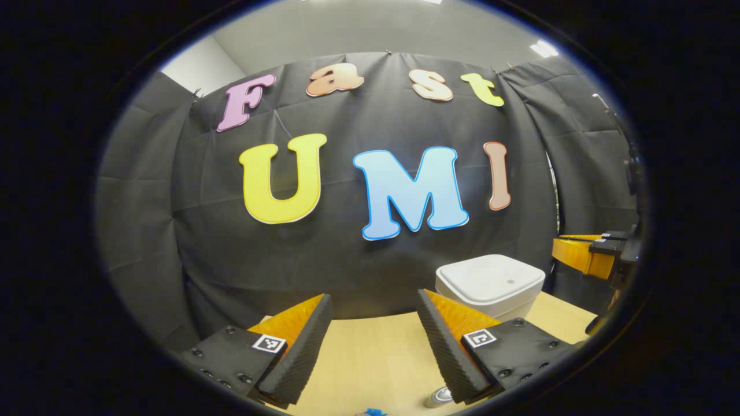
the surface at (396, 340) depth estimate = 47 centimeters
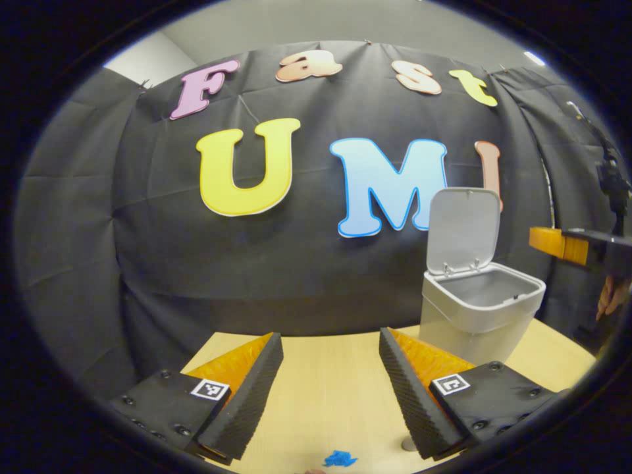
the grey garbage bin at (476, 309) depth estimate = 23 centimeters
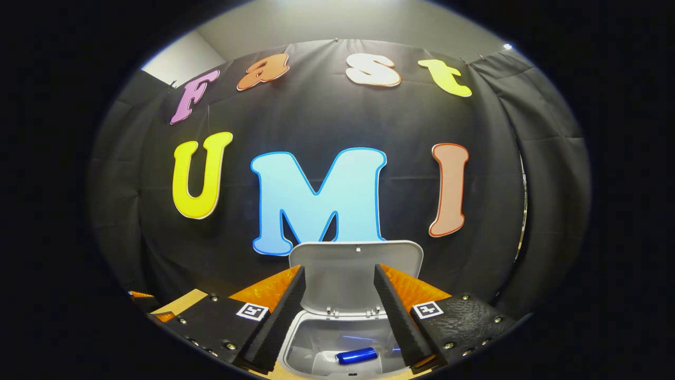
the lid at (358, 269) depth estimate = 21 centimeters
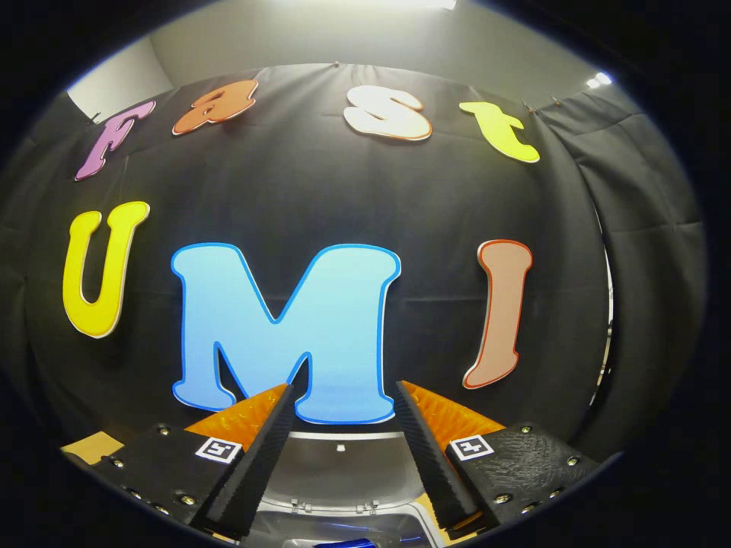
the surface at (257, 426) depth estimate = 8 centimeters
